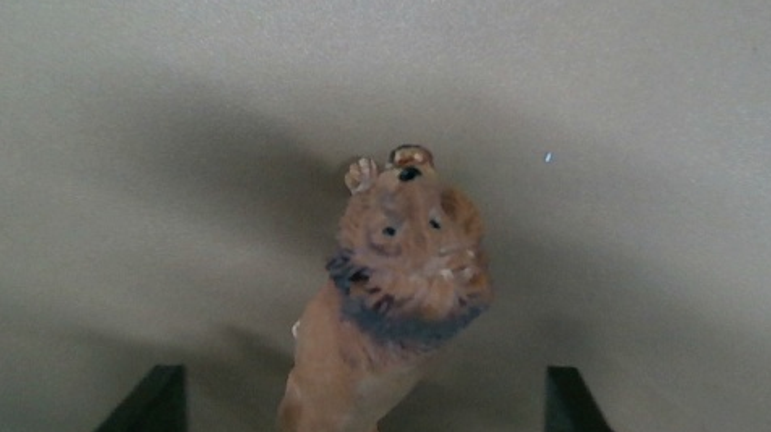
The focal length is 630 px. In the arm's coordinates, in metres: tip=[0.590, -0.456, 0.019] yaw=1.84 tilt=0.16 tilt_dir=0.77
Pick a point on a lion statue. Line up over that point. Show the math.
Lion statue: pixel (383, 317)
Where the gripper would land: (367, 383)
Gap right in the image ≈ 0.004 m
Gap up in the image ≈ 0.037 m
Image right, in the arm's axes = (cos(yaw), sin(yaw)) = (cos(1.84), sin(1.84)) = (-0.266, 0.964)
Image up, in the arm's axes = (-sin(yaw), cos(yaw)) = (-0.964, -0.266)
Move = gap right × image right + gap up × image up = 0.004 × (-0.266, 0.964) + 0.037 × (-0.964, -0.266) = (-0.037, -0.006) m
New position = tip + move = (0.590, -0.456) + (-0.037, -0.006) = (0.553, -0.462) m
Distance to move = √((-0.037)² + (-0.006)²) = 0.037 m
Lined up before moving (within 0.02 m)? 0.037 ≥ 0.02, so no
